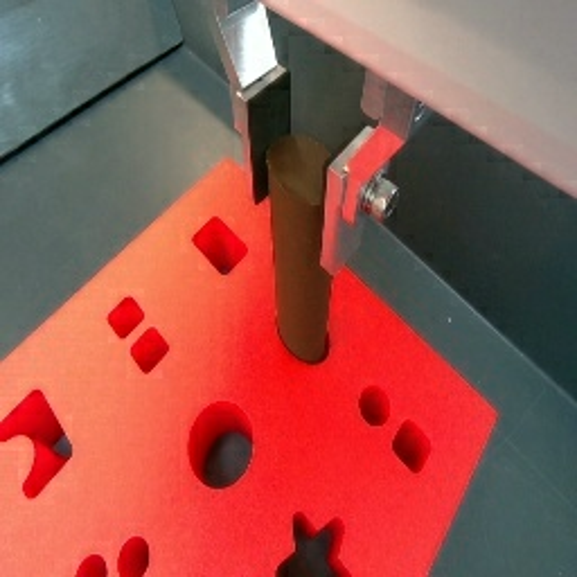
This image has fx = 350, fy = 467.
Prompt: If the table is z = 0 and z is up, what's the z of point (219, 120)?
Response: It's 0.0 cm up.

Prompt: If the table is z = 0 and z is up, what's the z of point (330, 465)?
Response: Its height is 4.9 cm.

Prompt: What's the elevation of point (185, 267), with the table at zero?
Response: It's 4.9 cm up.

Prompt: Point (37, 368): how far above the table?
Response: It's 5.0 cm up.

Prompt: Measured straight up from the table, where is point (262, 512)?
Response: It's 5.0 cm up.

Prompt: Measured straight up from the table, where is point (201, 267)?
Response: Its height is 4.9 cm.

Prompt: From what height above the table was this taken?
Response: The camera is at 24.6 cm.

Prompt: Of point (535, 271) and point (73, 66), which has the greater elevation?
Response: It's point (535, 271).

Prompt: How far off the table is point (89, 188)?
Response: Its height is 0.0 cm.

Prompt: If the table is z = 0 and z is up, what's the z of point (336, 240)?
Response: It's 14.4 cm up.

